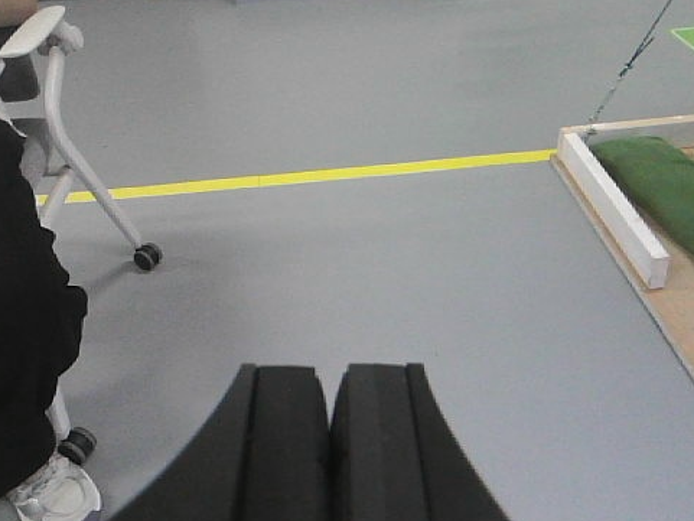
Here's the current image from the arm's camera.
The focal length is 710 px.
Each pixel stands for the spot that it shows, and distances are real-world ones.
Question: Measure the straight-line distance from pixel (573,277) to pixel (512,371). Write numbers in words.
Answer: thirty centimetres

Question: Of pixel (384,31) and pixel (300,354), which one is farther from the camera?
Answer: pixel (384,31)

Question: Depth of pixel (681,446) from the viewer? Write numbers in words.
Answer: one hundred seventeen centimetres

